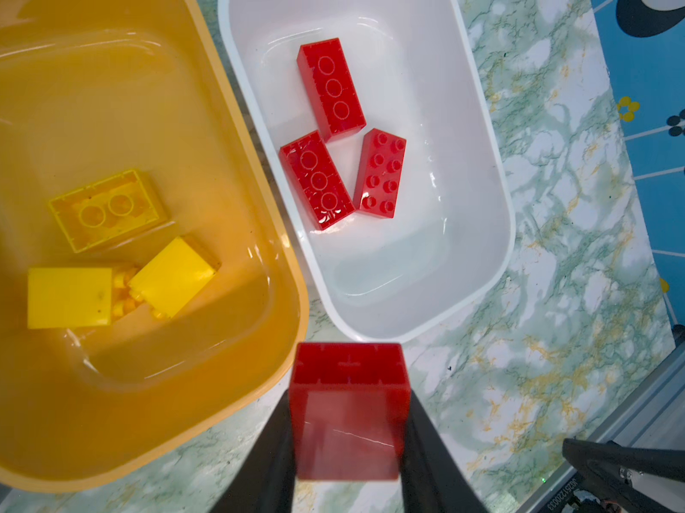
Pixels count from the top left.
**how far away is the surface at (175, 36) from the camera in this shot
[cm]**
The surface at (175, 36) sits about 18.2 cm away.

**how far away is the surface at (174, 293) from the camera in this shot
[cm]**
The surface at (174, 293) sits about 17.9 cm away.

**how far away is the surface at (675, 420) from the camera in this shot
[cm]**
The surface at (675, 420) sits about 41.1 cm away.

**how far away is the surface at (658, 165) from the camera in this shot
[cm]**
The surface at (658, 165) sits about 37.6 cm away.

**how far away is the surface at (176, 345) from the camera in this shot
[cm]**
The surface at (176, 345) sits about 21.1 cm away.

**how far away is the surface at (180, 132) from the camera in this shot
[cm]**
The surface at (180, 132) sits about 19.9 cm away.

